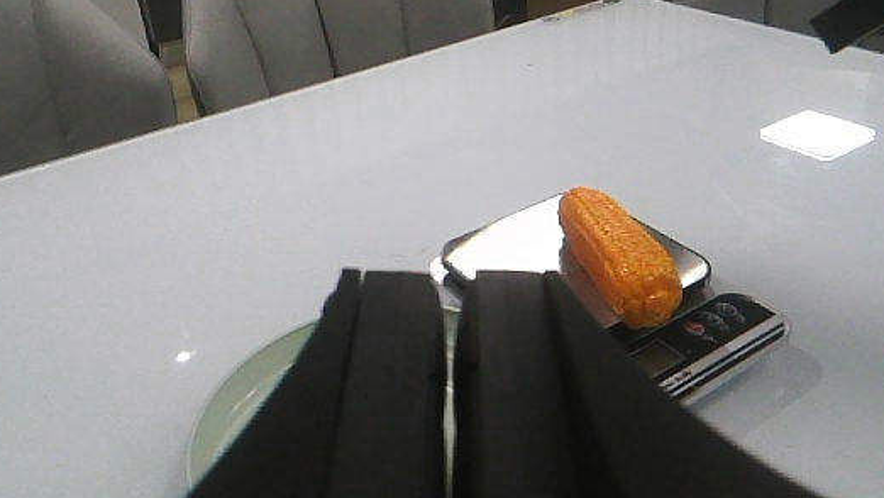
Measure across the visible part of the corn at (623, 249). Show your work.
True span: about 4.4 cm
Edge pixels: (591, 278), (646, 230)
Span in the image = sqrt((646 - 591)^2 + (278 - 230)^2) = 73 px
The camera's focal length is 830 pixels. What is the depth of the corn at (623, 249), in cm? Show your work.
Depth = focal length * true span / span in the image = 830 * 4.4 / 73 = 50.0 cm
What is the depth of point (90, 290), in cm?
63.7
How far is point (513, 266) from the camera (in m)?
0.555
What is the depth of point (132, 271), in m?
0.657
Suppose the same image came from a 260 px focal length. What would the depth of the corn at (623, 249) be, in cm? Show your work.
Depth = focal length * true span / span in the image = 260 * 4.4 / 73 = 15.7 cm
